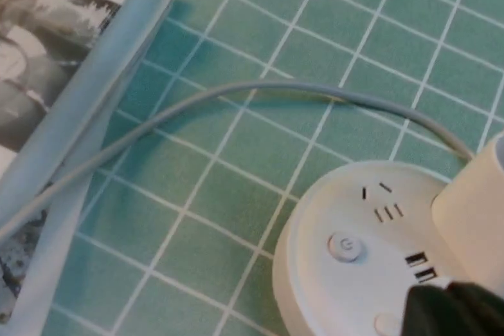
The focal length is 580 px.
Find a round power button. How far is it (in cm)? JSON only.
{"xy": [346, 247], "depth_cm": 29.8}
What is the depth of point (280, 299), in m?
0.304
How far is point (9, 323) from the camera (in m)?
0.290
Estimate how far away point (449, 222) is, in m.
0.299
